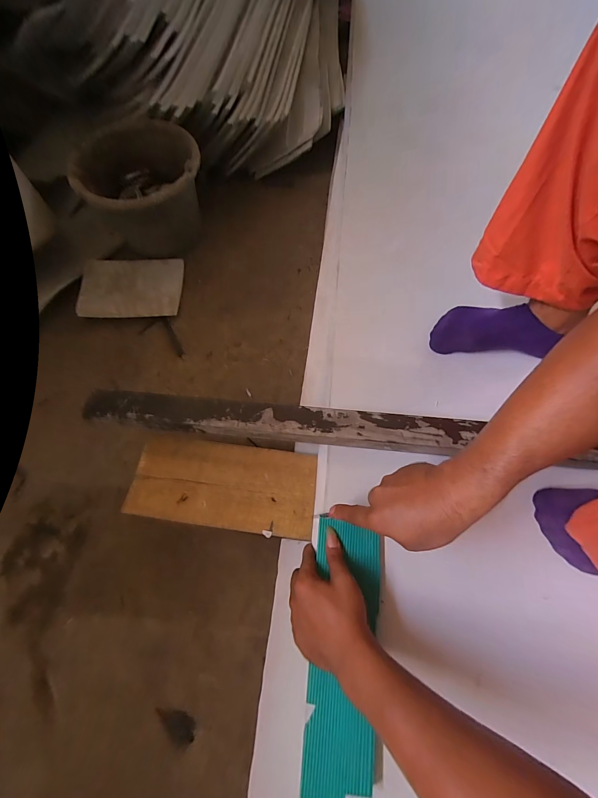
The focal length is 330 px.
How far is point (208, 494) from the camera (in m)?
0.506
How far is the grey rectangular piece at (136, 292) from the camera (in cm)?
77.8
